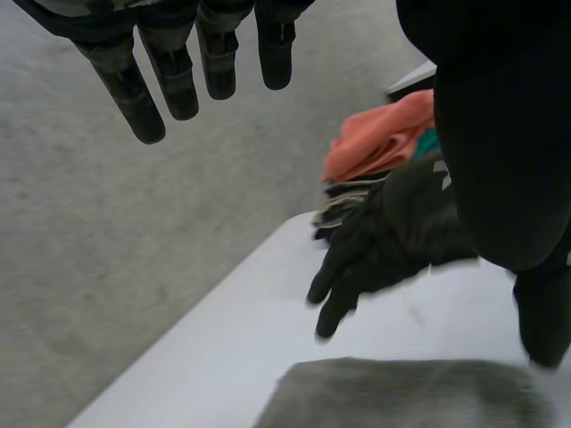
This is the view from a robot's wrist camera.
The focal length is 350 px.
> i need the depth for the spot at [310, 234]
around 32.3 inches
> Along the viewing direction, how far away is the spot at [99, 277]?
around 25.0 inches
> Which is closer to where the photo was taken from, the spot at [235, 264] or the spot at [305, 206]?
the spot at [235, 264]
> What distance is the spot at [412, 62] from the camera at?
around 80.1 inches
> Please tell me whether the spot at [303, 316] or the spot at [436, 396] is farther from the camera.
the spot at [303, 316]
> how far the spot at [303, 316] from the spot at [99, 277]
around 15.2 inches
